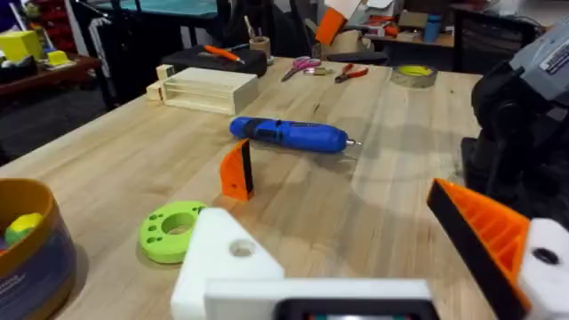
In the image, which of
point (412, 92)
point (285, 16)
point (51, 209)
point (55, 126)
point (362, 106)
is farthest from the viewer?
point (55, 126)

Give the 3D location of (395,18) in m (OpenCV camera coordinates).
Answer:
(0.719, -0.923, 2.057)

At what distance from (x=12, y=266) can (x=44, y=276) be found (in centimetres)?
3.4

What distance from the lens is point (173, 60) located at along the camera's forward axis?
0.81 m

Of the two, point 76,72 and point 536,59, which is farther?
point 76,72

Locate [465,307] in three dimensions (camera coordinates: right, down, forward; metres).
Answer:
(0.173, 0.136, 0.306)

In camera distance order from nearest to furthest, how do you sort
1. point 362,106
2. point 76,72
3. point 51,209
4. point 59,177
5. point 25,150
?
point 51,209 < point 59,177 < point 362,106 < point 76,72 < point 25,150

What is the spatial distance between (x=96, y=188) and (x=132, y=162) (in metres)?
0.07

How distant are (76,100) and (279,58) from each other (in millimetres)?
2948

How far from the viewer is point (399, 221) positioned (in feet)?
1.31

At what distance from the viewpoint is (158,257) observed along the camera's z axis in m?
0.35

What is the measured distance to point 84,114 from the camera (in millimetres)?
2873

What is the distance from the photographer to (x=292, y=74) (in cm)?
87.6

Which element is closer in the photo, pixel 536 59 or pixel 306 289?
pixel 306 289

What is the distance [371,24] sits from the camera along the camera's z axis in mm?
1892

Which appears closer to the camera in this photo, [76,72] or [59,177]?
[59,177]

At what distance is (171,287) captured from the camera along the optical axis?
1.085 feet

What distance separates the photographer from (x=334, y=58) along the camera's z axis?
1296 millimetres

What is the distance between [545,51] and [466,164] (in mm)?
189

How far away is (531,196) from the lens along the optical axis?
0.42 m

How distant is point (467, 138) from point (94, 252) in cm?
57.8

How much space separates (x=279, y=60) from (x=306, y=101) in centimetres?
34.0

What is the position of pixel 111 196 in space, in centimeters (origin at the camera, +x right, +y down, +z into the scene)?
(-24.1, 4.7, 45.8)
